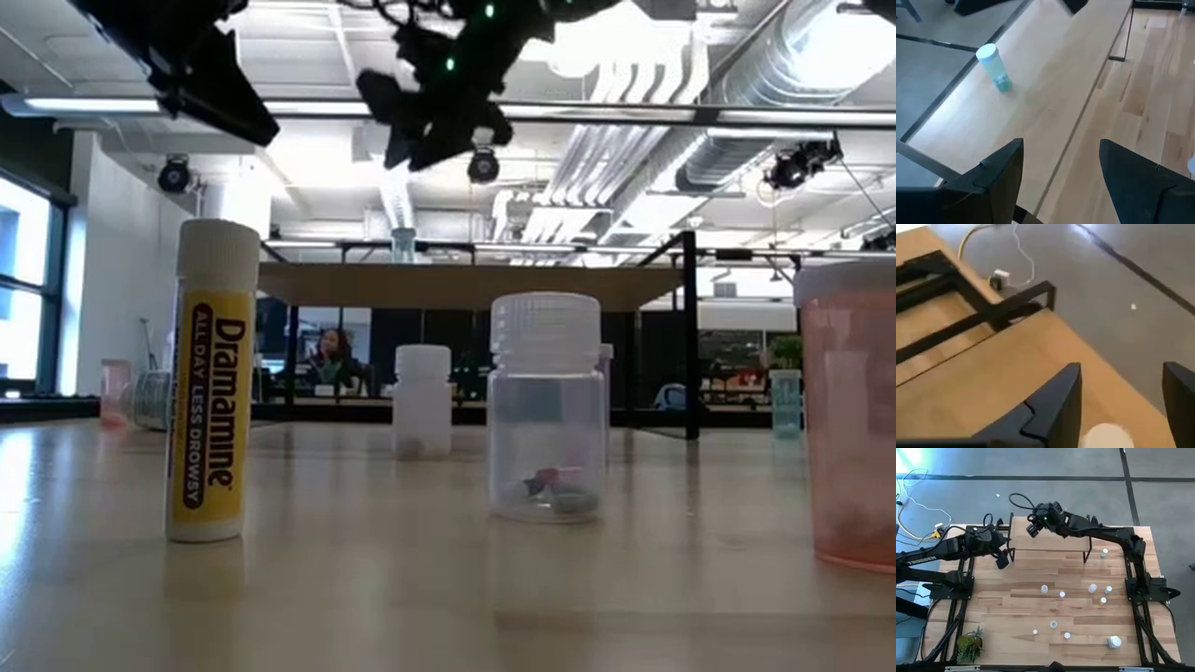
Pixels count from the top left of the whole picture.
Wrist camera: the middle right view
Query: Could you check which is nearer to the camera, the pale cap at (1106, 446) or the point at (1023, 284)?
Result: the pale cap at (1106, 446)
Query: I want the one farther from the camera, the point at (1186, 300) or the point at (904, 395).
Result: the point at (1186, 300)
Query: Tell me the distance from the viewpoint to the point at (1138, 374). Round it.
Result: 143 centimetres
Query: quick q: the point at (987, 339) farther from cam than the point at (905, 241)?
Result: no
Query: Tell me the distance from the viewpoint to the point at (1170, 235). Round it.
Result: 224 centimetres
